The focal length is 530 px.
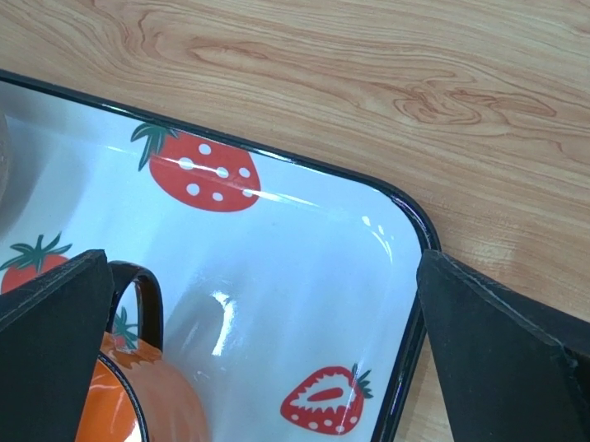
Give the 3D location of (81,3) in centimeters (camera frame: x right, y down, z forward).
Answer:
(-14.1, -14.4, 33.8)

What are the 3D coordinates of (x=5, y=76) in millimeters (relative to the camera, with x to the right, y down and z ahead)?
(-178, -89, 313)

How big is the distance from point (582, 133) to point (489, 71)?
5.7 cm

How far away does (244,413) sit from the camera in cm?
25.5

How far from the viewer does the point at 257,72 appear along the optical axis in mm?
309

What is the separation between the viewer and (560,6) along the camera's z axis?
29.9 centimetres

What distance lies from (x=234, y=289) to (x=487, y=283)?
0.564 feet

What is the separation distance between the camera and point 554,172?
0.275 meters

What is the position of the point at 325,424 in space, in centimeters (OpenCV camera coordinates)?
(1.4, 9.4, 24.9)

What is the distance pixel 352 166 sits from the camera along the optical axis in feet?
0.941

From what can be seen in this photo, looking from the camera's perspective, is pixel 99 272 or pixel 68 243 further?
pixel 68 243

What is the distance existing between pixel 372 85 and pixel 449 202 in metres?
0.079

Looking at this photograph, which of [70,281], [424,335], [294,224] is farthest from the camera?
[294,224]

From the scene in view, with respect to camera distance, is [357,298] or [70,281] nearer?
[70,281]

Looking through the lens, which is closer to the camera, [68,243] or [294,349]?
[294,349]

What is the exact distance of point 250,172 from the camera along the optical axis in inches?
11.15

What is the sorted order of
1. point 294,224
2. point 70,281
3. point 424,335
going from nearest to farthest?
1. point 70,281
2. point 424,335
3. point 294,224

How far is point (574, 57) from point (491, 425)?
25.2cm

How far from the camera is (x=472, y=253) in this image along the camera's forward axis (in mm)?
268

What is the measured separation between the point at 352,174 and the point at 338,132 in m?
0.034

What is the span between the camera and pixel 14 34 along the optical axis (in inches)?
13.28

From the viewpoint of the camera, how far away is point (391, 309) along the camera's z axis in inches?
10.06

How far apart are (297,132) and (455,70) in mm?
94
